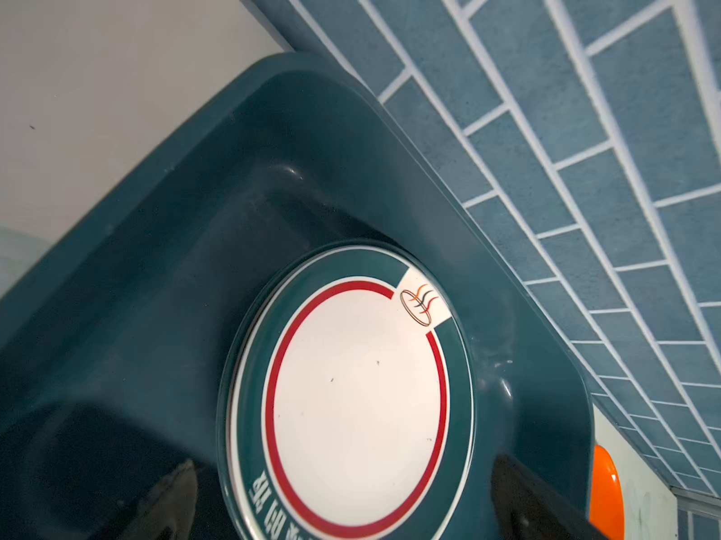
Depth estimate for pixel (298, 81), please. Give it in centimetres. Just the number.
14.7
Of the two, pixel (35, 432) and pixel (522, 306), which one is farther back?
pixel (522, 306)
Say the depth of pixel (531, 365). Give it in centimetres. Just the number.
27.9
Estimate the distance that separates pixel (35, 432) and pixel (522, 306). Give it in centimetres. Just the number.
28.8
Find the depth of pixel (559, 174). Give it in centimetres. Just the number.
25.5
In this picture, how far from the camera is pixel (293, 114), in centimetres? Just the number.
16.6
